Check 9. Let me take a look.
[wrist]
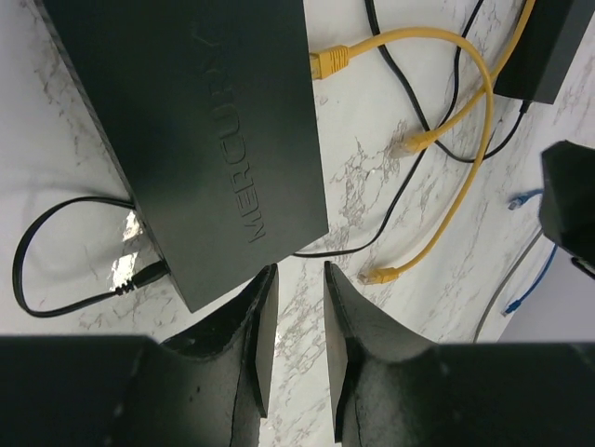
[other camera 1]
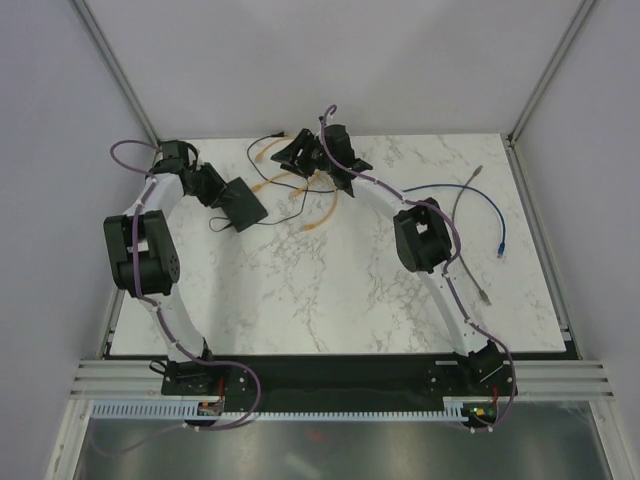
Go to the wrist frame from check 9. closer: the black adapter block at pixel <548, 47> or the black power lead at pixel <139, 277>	black power lead
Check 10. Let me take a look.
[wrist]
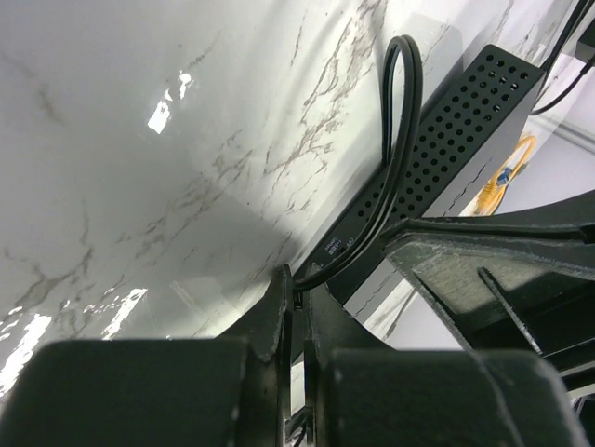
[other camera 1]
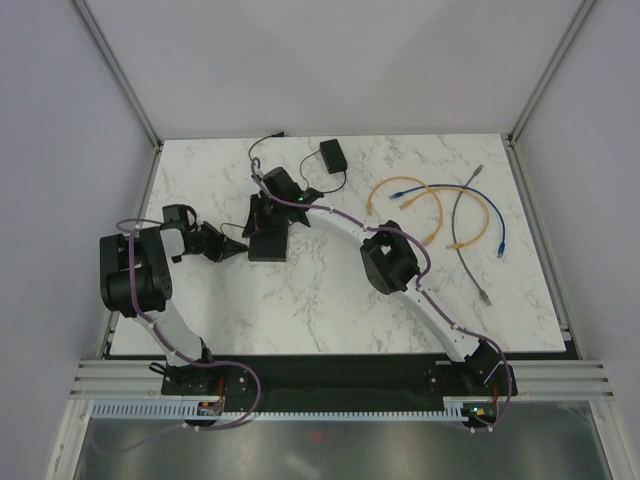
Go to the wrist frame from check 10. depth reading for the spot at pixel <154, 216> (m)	0.08
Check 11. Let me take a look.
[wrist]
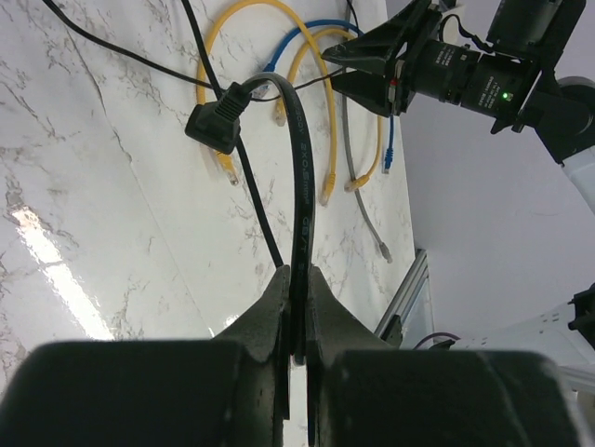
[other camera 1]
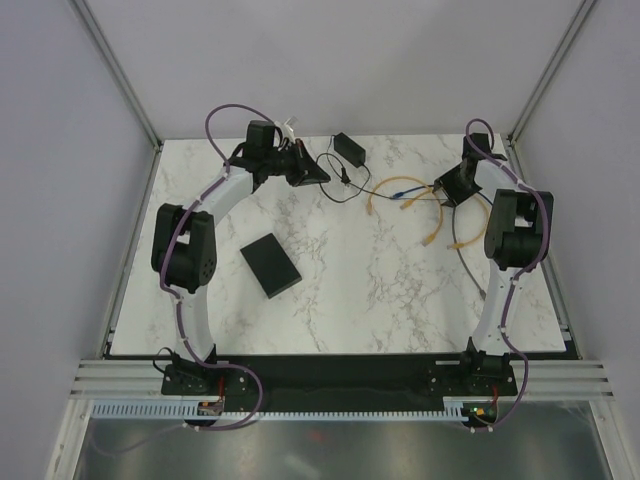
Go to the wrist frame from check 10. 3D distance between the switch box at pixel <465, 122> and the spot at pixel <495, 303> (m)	0.07
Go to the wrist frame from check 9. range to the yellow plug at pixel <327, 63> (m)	0.20
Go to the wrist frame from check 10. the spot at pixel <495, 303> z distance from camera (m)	0.14
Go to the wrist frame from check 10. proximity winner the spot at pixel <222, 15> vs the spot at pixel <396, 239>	spot at pixel <222, 15>
